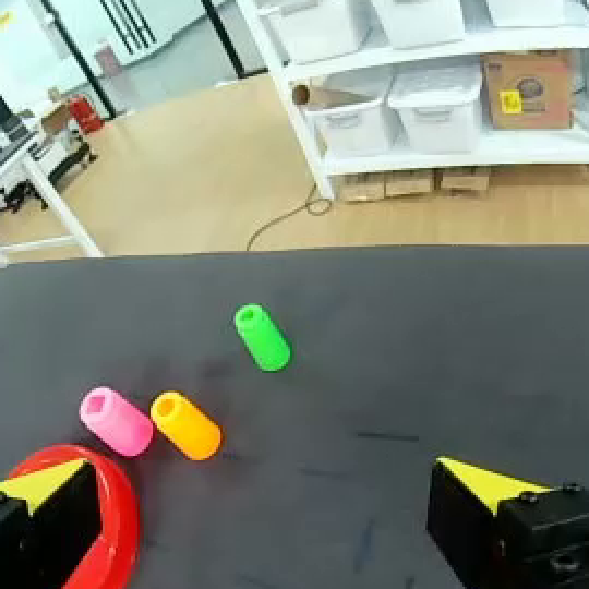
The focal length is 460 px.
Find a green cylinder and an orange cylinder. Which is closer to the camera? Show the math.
Green cylinder: at (265, 341), depth ≈ 34.5 cm
Orange cylinder: at (177, 417), depth ≈ 30.3 cm
Comparison: 30.3 < 34.5
Answer: orange cylinder
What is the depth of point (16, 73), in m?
3.565
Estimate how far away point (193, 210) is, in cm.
210.9
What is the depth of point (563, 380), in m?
0.260
